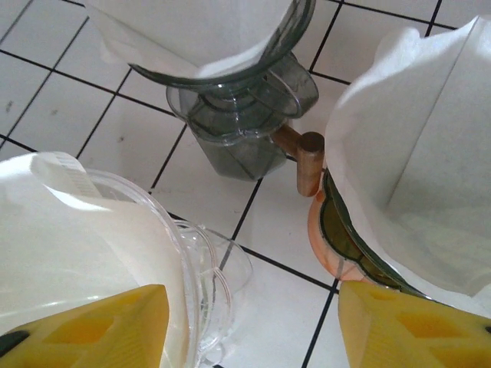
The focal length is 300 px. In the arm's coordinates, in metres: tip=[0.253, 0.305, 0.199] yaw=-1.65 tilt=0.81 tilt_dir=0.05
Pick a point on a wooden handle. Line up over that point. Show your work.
Wooden handle: pixel (305, 147)
Going straight down, the gripper lands at: (279, 294)
Gap right in the image ≈ 0.027 m
Gap up in the image ≈ 0.094 m
Image right, in the arm's axes = (cos(yaw), sin(yaw)) = (cos(-1.65), sin(-1.65)) = (-0.079, -0.997)
Image up, in the arm's axes = (-sin(yaw), cos(yaw)) = (0.997, -0.079)
Move = gap right · image right + gap up · image up = 0.027 · (-0.079, -0.997) + 0.094 · (0.997, -0.079) = (0.092, -0.034) m
Goal = tip + move = (0.253, 0.305) + (0.092, -0.034) = (0.345, 0.271) m
Distance to move = √(0.092² + (-0.034)²) = 0.098 m
Already lined up (within 0.02 m)? 0.098 ≥ 0.02, so no
